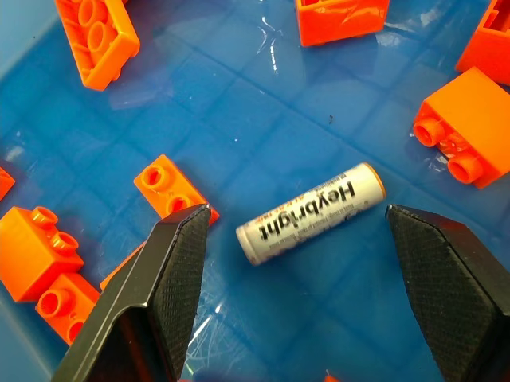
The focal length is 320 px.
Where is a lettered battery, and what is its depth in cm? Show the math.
Location: (353, 191)
Edges: (243, 249), (379, 178)
Size in pixels = √((379 - 243)² + (249 - 178)²) = 153 px
Actual size ≈ 5.0 cm
Depth = focal length × actual size / size in pixels = 320 × 5.0 / 153 = 10.5 cm
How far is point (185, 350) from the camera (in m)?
0.075
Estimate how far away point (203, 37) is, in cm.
14.5
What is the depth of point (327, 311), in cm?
9.9
